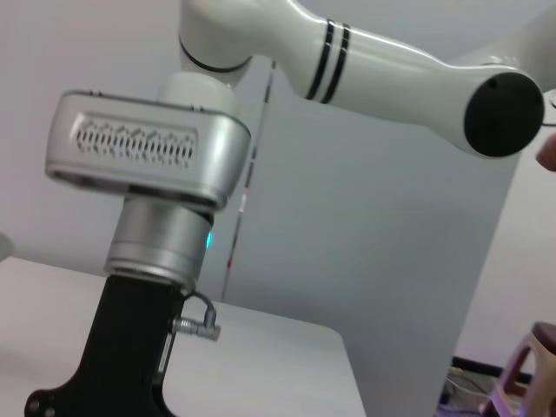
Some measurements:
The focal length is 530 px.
distance from camera to pixel (x=296, y=313): 0.87 metres
pixel (x=452, y=77) distance from lens: 0.40 metres
pixel (x=473, y=41) → pixel (x=452, y=77) length: 0.43 metres
